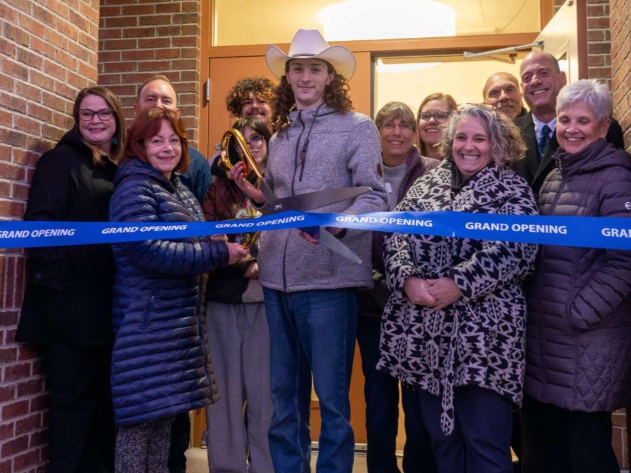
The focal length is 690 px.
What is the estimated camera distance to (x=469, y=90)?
19.3 ft

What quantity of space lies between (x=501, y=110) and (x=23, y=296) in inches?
120

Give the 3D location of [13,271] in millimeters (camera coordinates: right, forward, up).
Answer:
(-1557, 3603, -179)

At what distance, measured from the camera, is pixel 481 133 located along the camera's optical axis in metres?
3.15

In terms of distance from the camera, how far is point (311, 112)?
346 cm

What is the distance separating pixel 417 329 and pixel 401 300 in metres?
0.15

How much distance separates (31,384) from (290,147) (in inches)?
73.6

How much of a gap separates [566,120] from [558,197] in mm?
365

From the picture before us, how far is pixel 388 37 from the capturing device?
5596 millimetres

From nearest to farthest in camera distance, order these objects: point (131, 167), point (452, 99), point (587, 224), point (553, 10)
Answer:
point (587, 224) < point (131, 167) < point (452, 99) < point (553, 10)

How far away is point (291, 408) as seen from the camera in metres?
3.31

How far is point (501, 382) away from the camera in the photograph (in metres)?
2.88

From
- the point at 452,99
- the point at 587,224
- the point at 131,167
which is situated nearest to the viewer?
the point at 587,224

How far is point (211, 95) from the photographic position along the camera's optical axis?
557 cm

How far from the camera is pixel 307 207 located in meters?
3.13

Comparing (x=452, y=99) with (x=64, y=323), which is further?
(x=452, y=99)

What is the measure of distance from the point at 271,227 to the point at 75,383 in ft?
4.50

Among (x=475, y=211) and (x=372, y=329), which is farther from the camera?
(x=372, y=329)

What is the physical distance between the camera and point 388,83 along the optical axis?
566cm

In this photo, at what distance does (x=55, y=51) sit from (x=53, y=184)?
3.07 ft

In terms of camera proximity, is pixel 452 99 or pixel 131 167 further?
pixel 452 99

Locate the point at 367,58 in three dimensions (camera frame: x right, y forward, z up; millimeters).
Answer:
(413, 5512, 1411)

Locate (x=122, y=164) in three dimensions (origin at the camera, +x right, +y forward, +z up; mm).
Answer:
(-957, 3459, 357)
